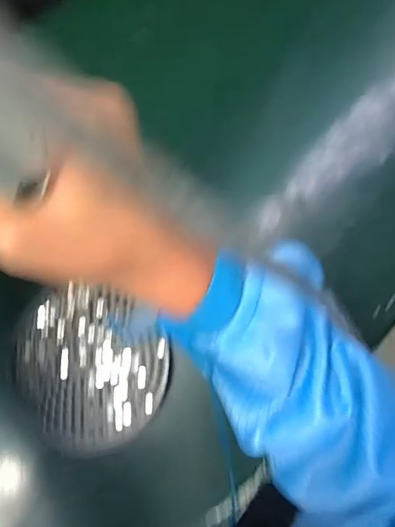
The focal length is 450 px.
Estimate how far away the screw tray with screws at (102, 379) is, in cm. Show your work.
Edge pixels: (84, 285), (84, 455)
Physical size ≈ 12.4 cm
Size in the image = 455 − 285 = 170 px
Depth = focal length × physical size ÷ size in the image = 450 × 12.4 ÷ 170 = 32.8 cm
